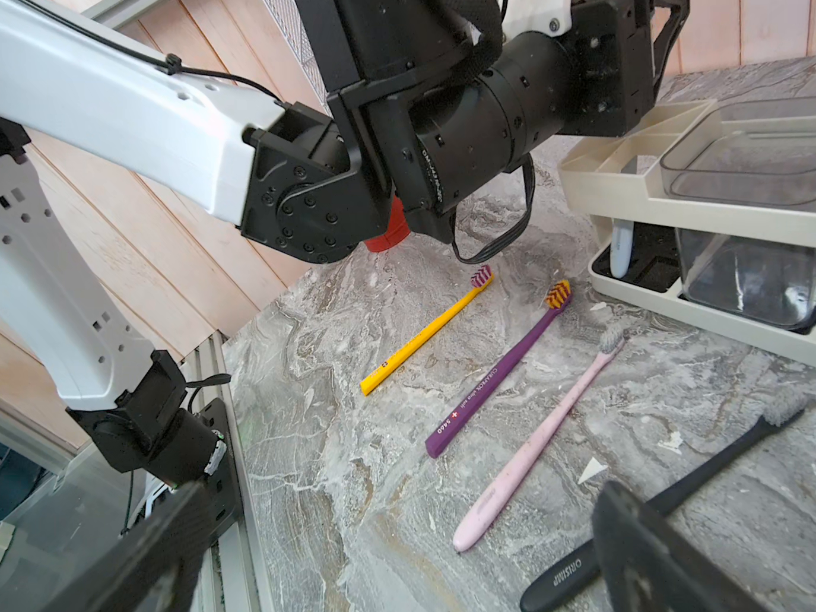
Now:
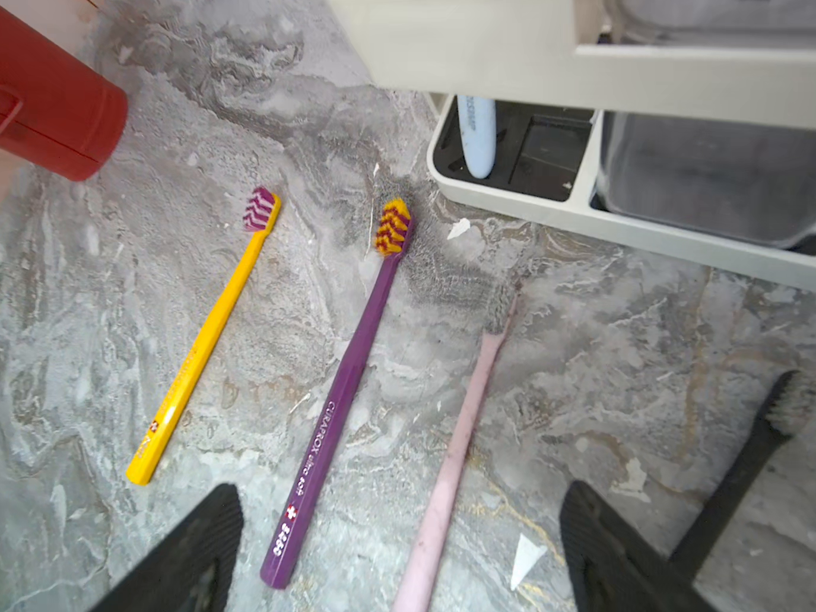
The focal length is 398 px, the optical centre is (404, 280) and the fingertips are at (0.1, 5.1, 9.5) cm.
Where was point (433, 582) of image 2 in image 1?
[530, 466]
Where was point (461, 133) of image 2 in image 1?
[612, 257]
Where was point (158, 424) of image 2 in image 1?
[384, 366]
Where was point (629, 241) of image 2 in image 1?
[703, 324]
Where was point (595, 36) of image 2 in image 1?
[658, 198]
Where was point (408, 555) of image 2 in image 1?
[517, 451]
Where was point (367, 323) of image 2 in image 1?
[527, 339]
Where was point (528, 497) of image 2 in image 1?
[603, 439]
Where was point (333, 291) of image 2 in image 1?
[511, 323]
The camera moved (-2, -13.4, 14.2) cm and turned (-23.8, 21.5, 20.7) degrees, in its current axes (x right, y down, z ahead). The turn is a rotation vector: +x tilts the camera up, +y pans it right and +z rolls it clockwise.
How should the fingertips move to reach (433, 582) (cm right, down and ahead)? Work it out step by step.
Same point in image 1: (530, 466)
Lens distortion: small
With the camera's turn undone = (530, 466) rotated by (23.8, -21.5, -20.7) degrees = (396, 262)
Shift in y = 262 - 582 = -320 px
Pixels from centre = 262 - 280 = -18 px
Depth = (focal length · move down - pixels from centre · move ahead) / shift = (398 · (-13.4) - (-18) · 14.2) / (-320) = (-5333.2 - (-255.6)) / (-320) = -5077.6 / (-320) = 15.9 cm
Right of the camera ≈ 1.2 cm
Down from the camera ≈ 11.3 cm
From the fingertips = (right, down, depth) - fingertips = (1.2, 11.3, 15.9) - (0.1, 5.1, 9.5) = (1.1, 6.2, 6.4) cm
Between the fingers? no
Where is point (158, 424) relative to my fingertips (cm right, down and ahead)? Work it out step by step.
Same point in image 1: (384, 366)
Lens distortion: small
With the camera's turn undone = (384, 366) rotated by (23.8, -21.5, -20.7) degrees = (230, 231)
Shift in y = 231 - 424 = -193 px
Pixels from centre = 231 - 280 = -49 px
Depth = (focal length · move down - pixels from centre · move ahead) / shift = (398 · (-13.4) - (-49) · 14.2) / (-193) = (-5333.2 - (-695.8)) / (-193) = -4637.4 / (-193) = 24.0 cm
Right of the camera ≈ -14.7 cm
Down from the camera ≈ 8.1 cm
From the fingertips = (right, down, depth) - fingertips = (-14.7, 8.1, 24.0) - (0.1, 5.1, 9.5) = (-14.8, 3.0, 14.5) cm
Between the fingers? no
